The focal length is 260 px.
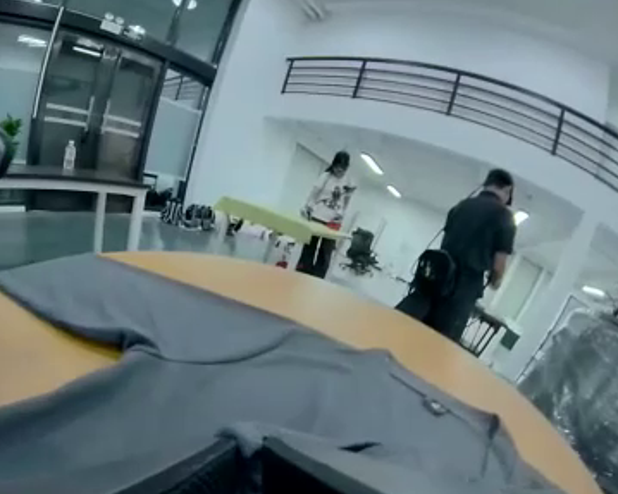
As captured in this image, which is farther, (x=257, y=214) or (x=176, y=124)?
(x=176, y=124)

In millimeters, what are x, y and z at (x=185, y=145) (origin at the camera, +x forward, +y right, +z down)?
(4302, -2090, -1903)

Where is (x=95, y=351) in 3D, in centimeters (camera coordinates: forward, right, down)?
(15.5, -17.5, 8.0)

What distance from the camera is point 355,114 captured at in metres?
4.297

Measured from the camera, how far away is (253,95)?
15.400 ft

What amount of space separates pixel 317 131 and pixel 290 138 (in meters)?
0.826

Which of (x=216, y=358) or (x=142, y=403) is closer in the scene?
(x=142, y=403)

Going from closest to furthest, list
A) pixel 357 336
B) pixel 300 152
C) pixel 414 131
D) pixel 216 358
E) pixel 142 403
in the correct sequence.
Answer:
pixel 142 403 < pixel 216 358 < pixel 357 336 < pixel 414 131 < pixel 300 152

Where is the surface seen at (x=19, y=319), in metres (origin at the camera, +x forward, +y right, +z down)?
(0.140, -0.263, 0.050)

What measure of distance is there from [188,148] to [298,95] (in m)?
2.252

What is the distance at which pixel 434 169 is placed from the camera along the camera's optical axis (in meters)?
4.722

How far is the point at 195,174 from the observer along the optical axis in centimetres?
439.1

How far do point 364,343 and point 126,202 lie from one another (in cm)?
461.3

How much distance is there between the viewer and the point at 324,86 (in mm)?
4679

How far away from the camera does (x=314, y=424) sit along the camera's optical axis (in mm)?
178

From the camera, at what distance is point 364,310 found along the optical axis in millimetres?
550

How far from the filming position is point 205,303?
297mm

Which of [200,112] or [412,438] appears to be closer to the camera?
[412,438]

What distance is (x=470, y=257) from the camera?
1.345 meters

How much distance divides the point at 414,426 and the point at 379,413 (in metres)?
0.046

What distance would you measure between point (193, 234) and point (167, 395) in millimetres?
4062

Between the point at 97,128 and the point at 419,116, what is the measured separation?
4.551 m

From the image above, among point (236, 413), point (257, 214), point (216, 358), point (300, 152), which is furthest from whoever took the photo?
point (300, 152)
